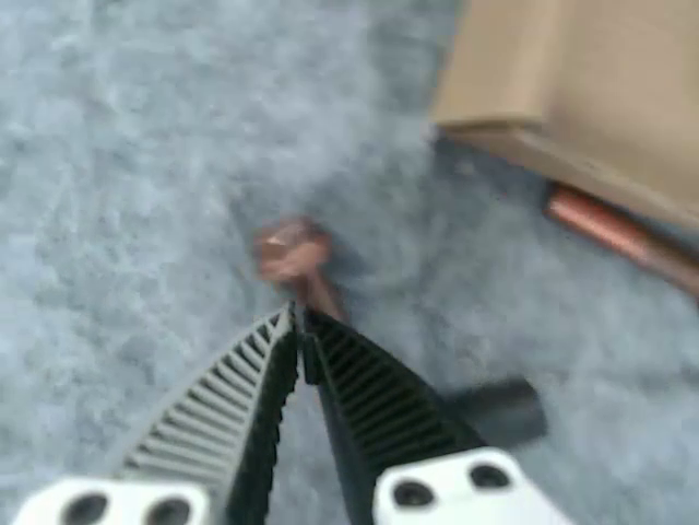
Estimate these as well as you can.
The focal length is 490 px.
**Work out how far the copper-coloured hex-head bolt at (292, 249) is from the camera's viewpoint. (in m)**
Approximately 0.117 metres.

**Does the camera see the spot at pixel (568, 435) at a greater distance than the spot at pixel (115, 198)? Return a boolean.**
True

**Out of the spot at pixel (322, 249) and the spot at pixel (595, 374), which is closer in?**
Looks like the spot at pixel (322, 249).

